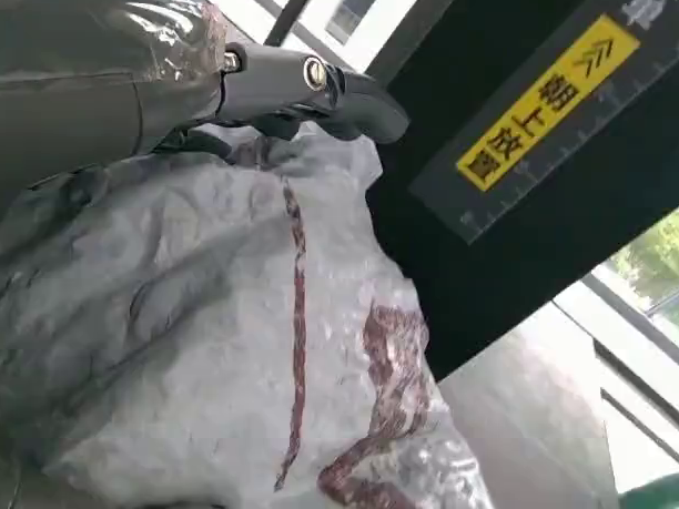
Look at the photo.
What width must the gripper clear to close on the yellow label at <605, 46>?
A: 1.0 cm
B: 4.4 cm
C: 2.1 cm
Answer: C: 2.1 cm
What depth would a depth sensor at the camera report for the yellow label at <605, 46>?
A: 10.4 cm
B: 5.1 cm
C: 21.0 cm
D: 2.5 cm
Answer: C: 21.0 cm
